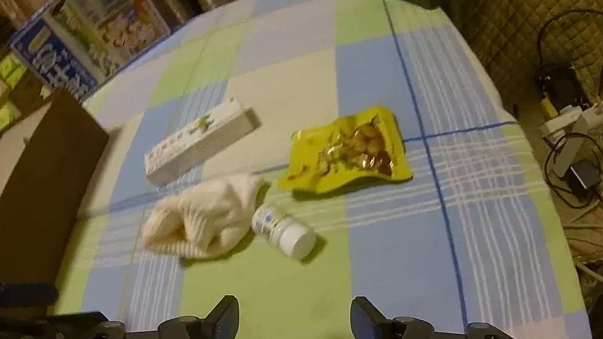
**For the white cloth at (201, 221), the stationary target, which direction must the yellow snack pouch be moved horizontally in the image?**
left

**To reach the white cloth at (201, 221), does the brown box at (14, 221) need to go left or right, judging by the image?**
right

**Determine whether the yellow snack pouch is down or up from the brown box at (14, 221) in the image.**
up

